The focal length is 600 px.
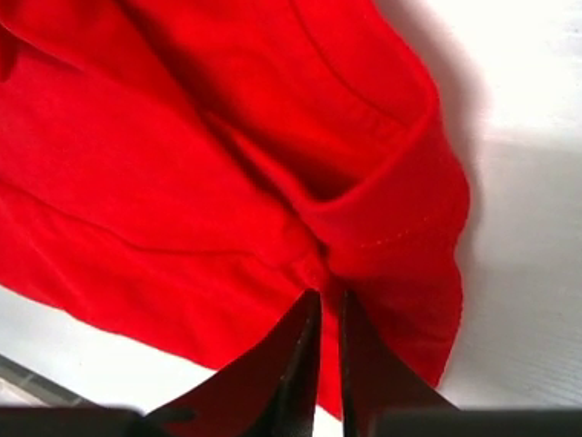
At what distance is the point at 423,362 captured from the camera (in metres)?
0.148

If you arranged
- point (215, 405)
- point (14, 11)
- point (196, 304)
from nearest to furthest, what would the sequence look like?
point (215, 405) → point (14, 11) → point (196, 304)

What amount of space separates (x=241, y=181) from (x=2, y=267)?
0.154 metres

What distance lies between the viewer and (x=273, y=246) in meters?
0.153

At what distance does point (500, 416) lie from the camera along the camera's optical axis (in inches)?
1.27

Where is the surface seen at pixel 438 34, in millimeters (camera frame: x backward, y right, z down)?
(-107, 27, -33)

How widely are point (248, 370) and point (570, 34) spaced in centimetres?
7.5

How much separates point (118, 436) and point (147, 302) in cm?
17.9

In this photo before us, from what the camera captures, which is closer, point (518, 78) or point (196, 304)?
point (518, 78)

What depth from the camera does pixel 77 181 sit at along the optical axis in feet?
0.634

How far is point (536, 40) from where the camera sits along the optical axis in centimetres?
9.7

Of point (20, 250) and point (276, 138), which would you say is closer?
point (276, 138)

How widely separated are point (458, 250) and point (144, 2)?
92mm

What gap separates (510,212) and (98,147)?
11.6cm

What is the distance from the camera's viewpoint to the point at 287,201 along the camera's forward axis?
148 millimetres

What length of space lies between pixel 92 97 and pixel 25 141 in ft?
0.154

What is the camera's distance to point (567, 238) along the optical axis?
0.114 m

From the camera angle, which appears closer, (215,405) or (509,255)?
(215,405)

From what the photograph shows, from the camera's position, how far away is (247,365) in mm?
96

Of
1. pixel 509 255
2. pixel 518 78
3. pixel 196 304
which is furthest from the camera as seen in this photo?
pixel 196 304

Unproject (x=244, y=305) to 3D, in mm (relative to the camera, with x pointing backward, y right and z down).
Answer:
(-180, -14, 26)

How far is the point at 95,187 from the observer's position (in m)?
0.189

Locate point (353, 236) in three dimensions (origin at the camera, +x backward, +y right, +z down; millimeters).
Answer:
(-128, 13, 4)
